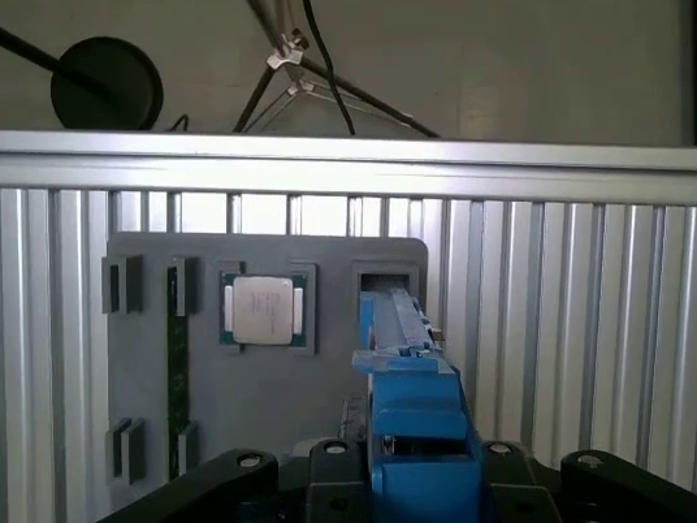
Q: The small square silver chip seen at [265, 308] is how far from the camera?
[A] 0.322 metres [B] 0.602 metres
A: [A]
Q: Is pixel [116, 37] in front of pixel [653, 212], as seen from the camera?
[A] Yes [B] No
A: [B]
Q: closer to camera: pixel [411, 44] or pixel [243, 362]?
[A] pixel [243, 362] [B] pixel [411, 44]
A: [A]
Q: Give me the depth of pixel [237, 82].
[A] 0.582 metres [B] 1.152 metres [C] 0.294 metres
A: [B]
